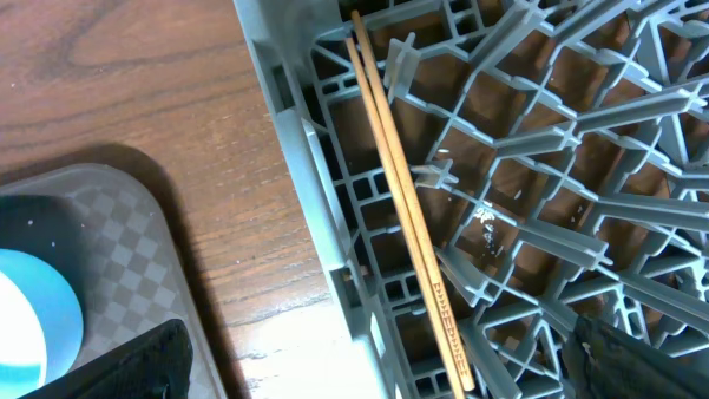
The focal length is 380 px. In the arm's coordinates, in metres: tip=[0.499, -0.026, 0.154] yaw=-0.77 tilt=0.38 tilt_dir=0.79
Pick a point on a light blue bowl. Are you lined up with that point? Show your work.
Light blue bowl: pixel (39, 306)
Where the gripper would land: (372, 255)
Offset right in the image ≈ -0.191 m
Offset up in the image ≈ -0.026 m
Image right, in the arm's axes = (cos(yaw), sin(yaw)) = (cos(-0.77), sin(-0.77)) = (0.718, -0.696)
Image up, in the arm's axes = (-sin(yaw), cos(yaw)) = (0.696, 0.718)
Move = offset right × image right + offset up × image up = -0.191 × (0.718, -0.696) + (-0.026) × (0.696, 0.718) = (-0.155, 0.114) m
New position = tip + move = (0.499, -0.026) + (-0.155, 0.114) = (0.344, 0.088) m
Distance to move = √((-0.155)² + 0.114²) = 0.192 m
Lined up (within 0.02 m)? 0.192 ≥ 0.02, so no
